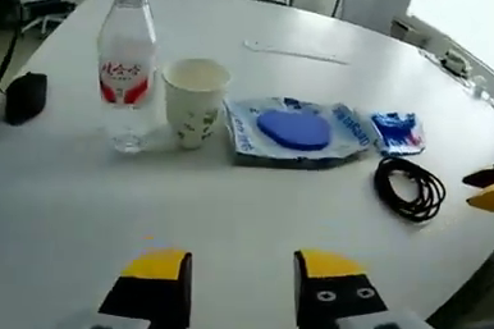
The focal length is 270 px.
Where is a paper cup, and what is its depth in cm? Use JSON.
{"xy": [195, 100], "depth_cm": 24.4}
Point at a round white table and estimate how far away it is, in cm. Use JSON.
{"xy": [56, 214], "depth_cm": 18.7}
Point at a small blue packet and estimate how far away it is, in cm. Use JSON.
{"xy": [397, 132], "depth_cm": 40.7}
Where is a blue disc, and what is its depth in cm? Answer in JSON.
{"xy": [293, 131], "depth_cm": 34.3}
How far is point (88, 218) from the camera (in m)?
0.20
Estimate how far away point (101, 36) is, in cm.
18.8
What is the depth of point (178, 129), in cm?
27.1
